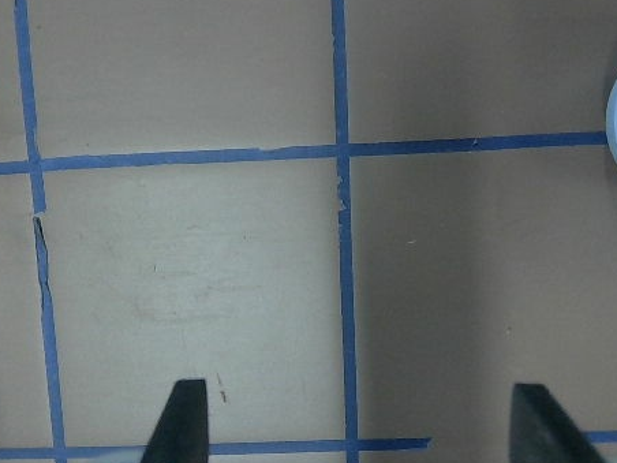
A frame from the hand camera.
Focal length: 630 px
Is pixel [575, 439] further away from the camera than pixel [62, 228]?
Nope
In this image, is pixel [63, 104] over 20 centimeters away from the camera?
Yep
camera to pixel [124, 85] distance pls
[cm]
48.6 centimeters
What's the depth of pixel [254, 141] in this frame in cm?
49.2 centimeters
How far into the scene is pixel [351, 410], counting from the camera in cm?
52.7 centimeters
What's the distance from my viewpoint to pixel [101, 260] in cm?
50.9 centimeters
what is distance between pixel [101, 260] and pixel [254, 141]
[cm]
15.7 centimeters
